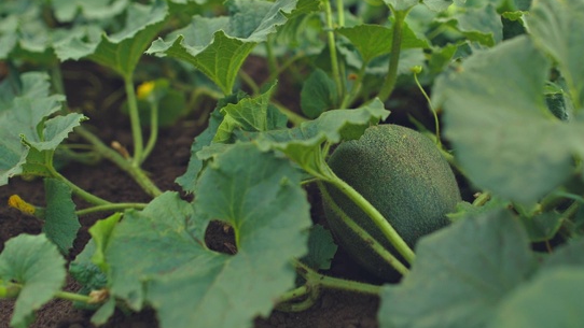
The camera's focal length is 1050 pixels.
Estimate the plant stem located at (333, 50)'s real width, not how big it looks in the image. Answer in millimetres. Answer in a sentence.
The true width of the plant stem located at (333, 50) is 8 mm.
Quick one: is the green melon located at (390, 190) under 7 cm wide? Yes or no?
No
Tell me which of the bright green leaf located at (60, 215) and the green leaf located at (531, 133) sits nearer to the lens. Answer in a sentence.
Looking at the bright green leaf located at (60, 215) and the green leaf located at (531, 133), the camera sits closer to the green leaf.
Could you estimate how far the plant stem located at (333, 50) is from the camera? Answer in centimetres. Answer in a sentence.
The camera sees the plant stem located at (333, 50) at a depth of 123.6 cm.
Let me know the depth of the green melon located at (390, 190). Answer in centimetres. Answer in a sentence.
The depth of the green melon located at (390, 190) is 103.2 cm.
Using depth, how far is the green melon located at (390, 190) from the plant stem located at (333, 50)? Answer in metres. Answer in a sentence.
Taking depth into account, the green melon located at (390, 190) and the plant stem located at (333, 50) are 0.266 m apart.
